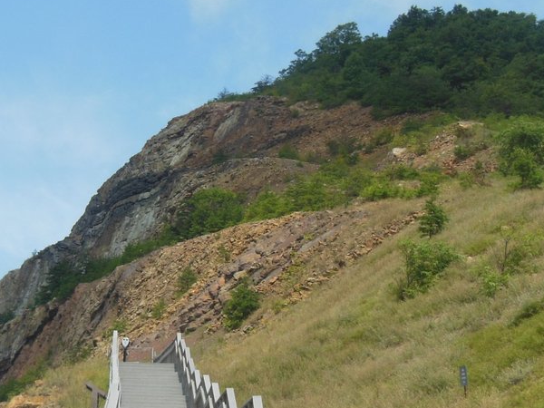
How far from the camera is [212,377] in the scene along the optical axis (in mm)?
24072

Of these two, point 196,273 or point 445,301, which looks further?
point 196,273

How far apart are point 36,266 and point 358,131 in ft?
91.2

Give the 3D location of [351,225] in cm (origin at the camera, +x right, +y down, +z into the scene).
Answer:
(297, 81, 3574)

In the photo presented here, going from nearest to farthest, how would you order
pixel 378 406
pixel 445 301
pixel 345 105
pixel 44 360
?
pixel 378 406 < pixel 445 301 < pixel 44 360 < pixel 345 105

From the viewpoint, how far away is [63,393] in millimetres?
23942

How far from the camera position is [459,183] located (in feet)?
125

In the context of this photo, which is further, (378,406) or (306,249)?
(306,249)

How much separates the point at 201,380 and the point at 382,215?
19.2m

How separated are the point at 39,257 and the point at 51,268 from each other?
5668mm

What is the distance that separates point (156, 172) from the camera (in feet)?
230

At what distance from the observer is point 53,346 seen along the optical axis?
50.9 m

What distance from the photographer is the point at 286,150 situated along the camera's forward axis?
64.1 m

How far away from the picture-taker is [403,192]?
39238mm

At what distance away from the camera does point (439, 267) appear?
23572mm

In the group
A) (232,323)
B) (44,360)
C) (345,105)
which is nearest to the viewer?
(232,323)

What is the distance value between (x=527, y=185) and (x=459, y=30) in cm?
5156

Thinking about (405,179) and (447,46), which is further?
(447,46)

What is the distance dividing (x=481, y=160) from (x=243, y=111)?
29.6 metres

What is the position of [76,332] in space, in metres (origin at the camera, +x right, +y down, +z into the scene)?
(-10.14, 6.65, 48.21)

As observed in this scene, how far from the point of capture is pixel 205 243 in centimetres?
4382

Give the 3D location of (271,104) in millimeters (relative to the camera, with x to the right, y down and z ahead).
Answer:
(-66, -7661, 73461)

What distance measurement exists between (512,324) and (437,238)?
33.6 ft
